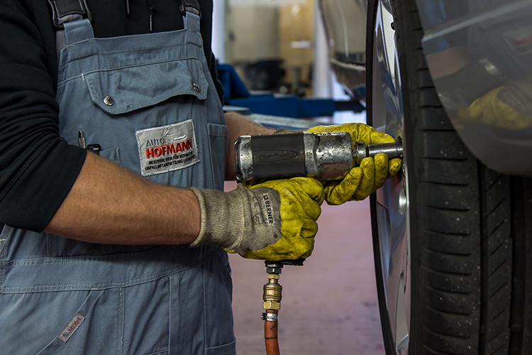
open gripper how much for the yellow work glove at pixel x=262, y=219 (m)? A rough figure will do.
=> about 0.11 m
open gripper how much for the pneumatic impact wrench at pixel x=303, y=155 (m)? A rough figure will do.
=> about 0.07 m
open gripper how much for the brass hose fitting (m)? A rough figure will do.
=> about 0.03 m
What is the maximum extent of the pneumatic impact wrench at pixel x=303, y=155 (m)? A rough figure will do.
=> about 0.26 m
